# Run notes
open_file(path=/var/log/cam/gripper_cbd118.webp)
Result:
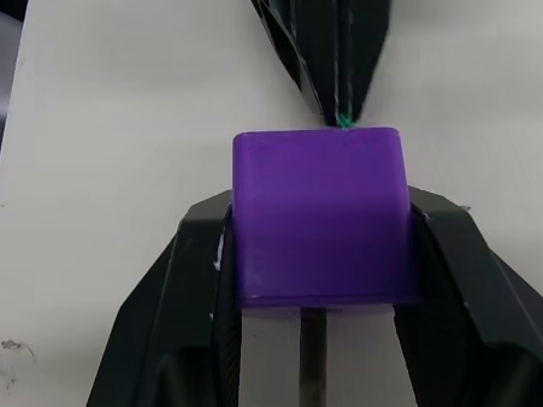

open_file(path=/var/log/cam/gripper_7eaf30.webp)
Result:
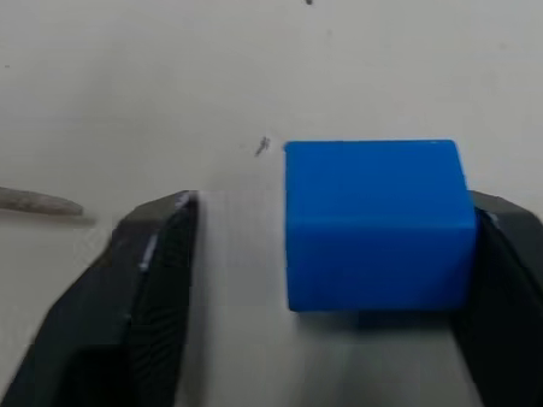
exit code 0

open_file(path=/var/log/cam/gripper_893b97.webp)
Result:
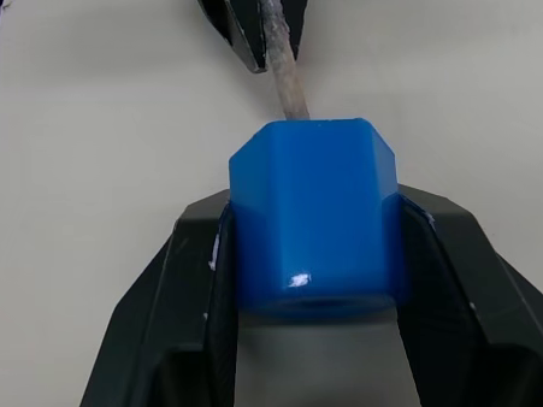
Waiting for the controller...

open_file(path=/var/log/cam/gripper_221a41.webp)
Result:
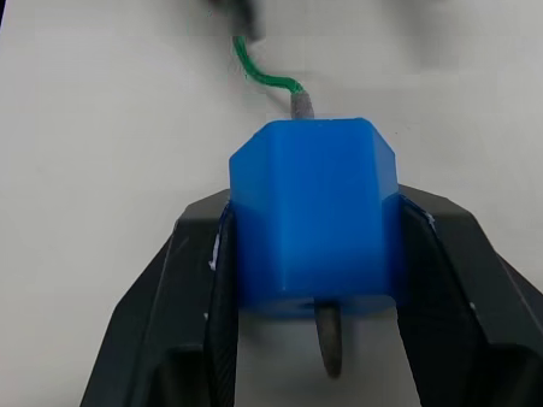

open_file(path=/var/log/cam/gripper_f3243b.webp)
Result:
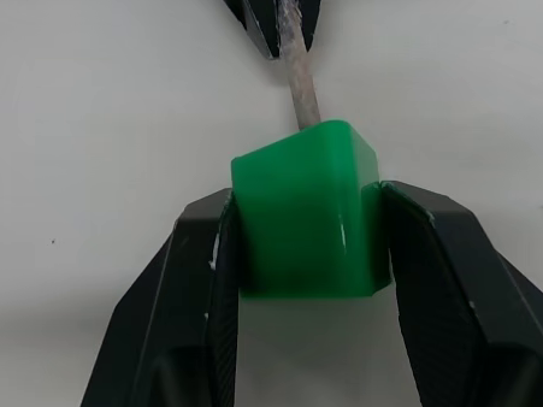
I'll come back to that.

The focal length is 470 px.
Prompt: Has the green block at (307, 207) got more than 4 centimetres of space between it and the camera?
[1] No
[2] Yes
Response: 2

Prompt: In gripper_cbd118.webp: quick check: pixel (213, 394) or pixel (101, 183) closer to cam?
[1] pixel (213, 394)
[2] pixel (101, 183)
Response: 1

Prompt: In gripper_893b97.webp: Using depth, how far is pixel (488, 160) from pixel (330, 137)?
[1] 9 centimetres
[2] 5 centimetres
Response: 2

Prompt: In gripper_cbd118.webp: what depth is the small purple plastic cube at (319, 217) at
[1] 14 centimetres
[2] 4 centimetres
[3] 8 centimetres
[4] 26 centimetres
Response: 3

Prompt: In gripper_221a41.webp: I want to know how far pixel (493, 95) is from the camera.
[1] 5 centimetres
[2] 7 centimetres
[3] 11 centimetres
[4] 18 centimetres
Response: 3

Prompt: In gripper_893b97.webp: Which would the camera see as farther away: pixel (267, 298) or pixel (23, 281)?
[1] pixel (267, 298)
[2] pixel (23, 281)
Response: 2

